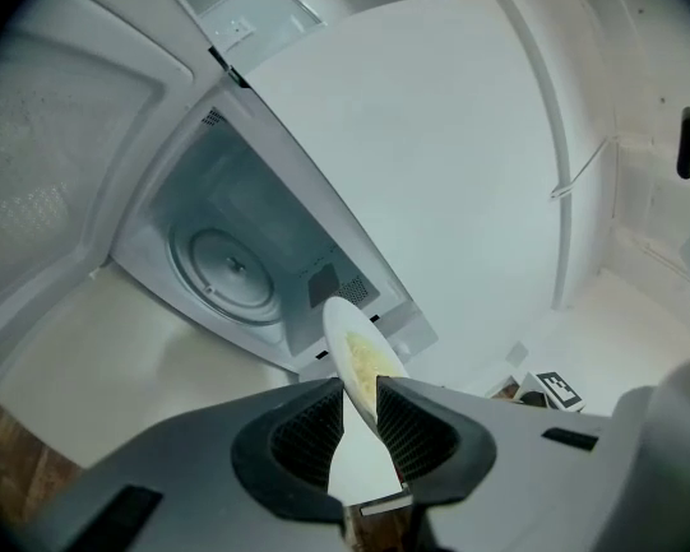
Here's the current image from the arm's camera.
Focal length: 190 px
estimated depth of the spot at pixel (443, 143) (cm)	51.9
the spot at pixel (248, 133) depth (from camera) (cm)	14.0
farther from viewpoint the spot at pixel (366, 241) vs the spot at pixel (498, 298)	spot at pixel (498, 298)
